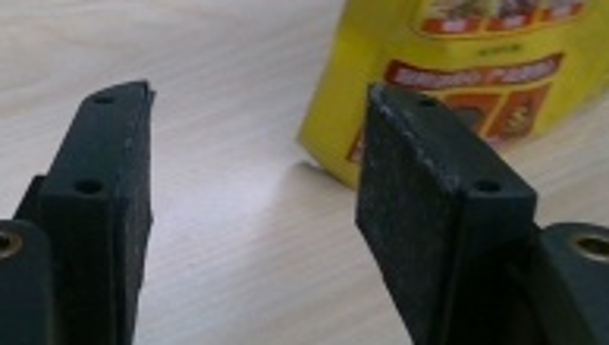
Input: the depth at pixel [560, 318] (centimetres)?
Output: 7.1 cm.
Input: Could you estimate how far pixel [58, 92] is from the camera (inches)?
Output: 7.7 in.
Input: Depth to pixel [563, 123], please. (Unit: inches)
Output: 9.6 in.
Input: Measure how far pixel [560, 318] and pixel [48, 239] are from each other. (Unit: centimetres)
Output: 5.5 cm.
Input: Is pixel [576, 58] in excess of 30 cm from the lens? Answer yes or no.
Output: No.
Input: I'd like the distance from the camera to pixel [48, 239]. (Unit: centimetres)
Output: 7.6 cm.
